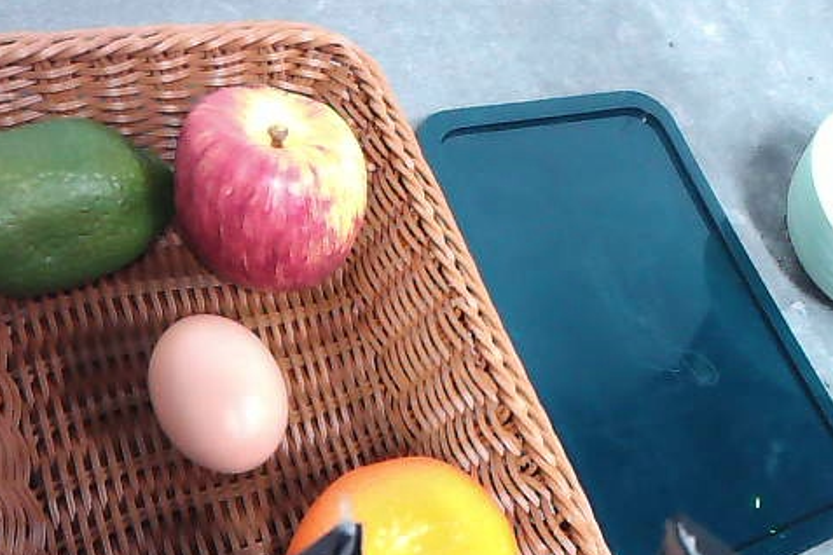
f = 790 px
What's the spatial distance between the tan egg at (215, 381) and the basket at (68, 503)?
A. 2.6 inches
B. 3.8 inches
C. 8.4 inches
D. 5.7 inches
A.
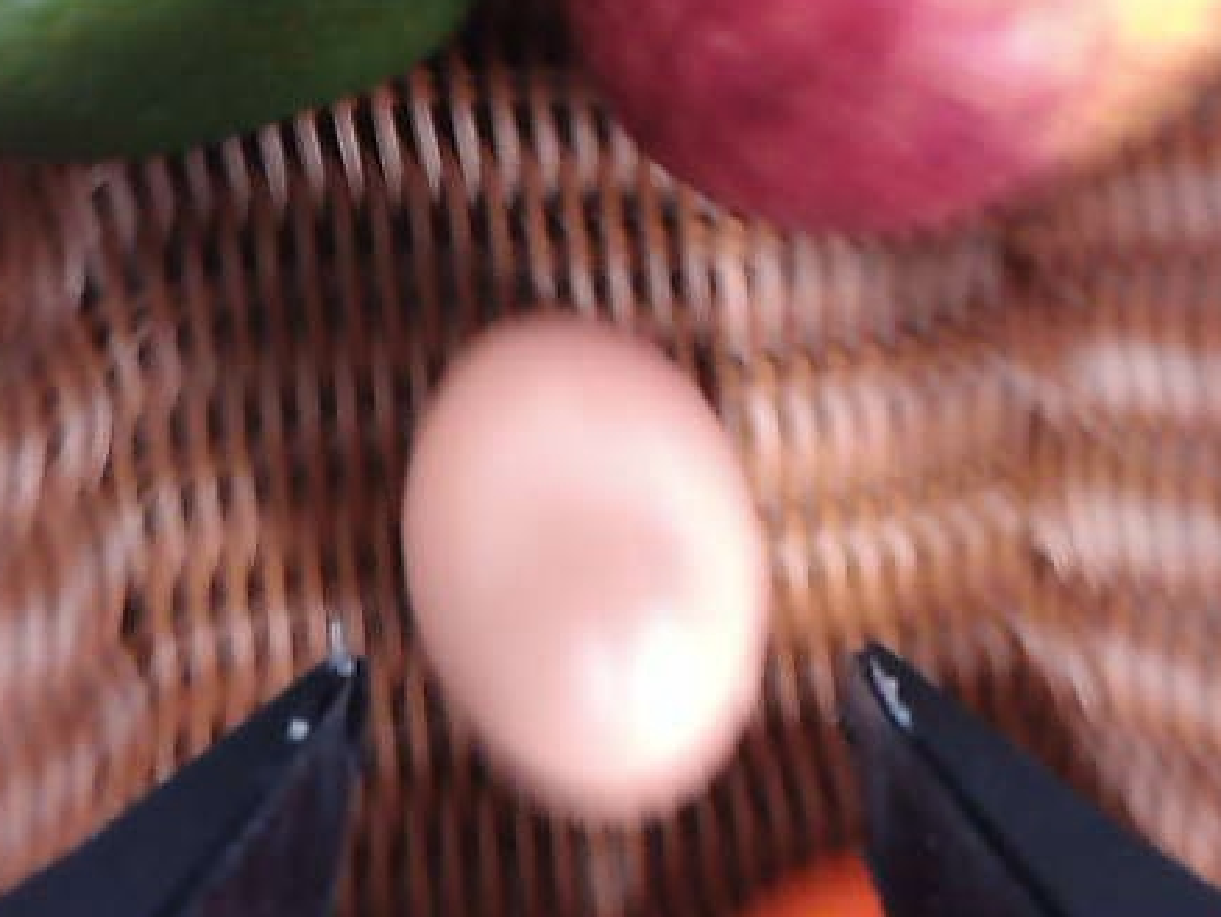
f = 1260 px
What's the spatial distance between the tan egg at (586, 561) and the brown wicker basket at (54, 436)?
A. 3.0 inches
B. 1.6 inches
A.
